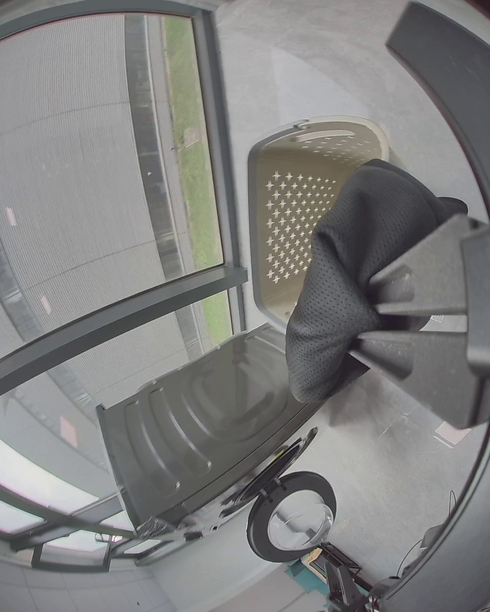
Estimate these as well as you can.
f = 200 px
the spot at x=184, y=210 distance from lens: 86.0 centimetres
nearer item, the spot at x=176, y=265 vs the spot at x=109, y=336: the spot at x=109, y=336
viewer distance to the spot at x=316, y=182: 46.3 centimetres
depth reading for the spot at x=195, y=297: 86.7 centimetres
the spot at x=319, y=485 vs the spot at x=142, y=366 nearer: the spot at x=319, y=485
